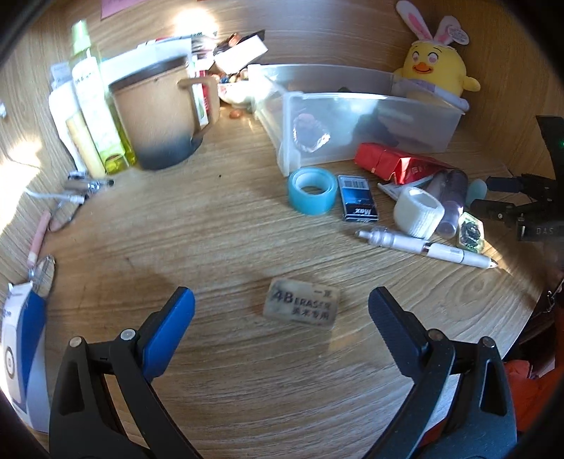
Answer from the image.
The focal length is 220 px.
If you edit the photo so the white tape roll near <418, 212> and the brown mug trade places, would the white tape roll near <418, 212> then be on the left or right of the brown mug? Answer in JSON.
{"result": "left"}
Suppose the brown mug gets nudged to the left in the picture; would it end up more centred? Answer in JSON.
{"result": "no"}
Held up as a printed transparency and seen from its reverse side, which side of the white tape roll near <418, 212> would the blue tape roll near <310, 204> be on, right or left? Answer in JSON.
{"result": "right"}
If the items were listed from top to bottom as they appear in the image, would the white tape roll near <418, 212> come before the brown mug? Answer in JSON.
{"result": "no"}
